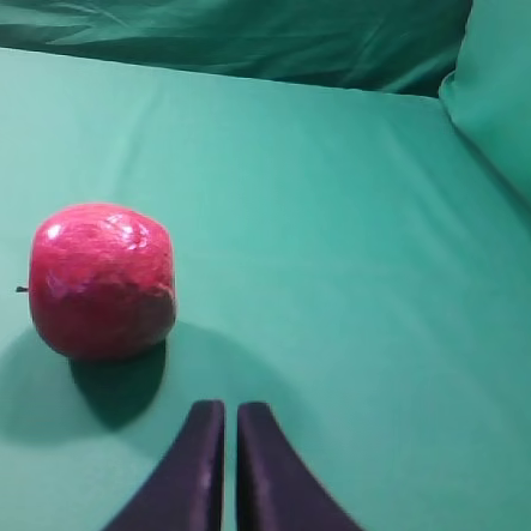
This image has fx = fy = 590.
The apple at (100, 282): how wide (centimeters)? Looks like 6.7 centimeters.
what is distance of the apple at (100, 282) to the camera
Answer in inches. About 10.5 inches from the camera.
